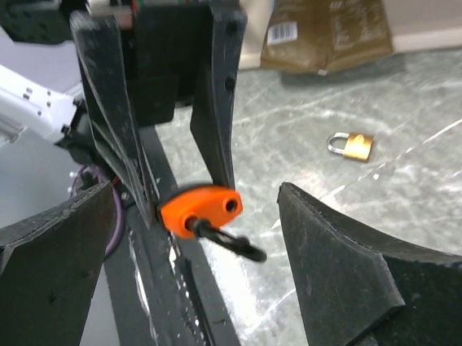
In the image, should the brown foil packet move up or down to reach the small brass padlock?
down
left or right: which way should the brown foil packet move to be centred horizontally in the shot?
left
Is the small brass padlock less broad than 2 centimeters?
no
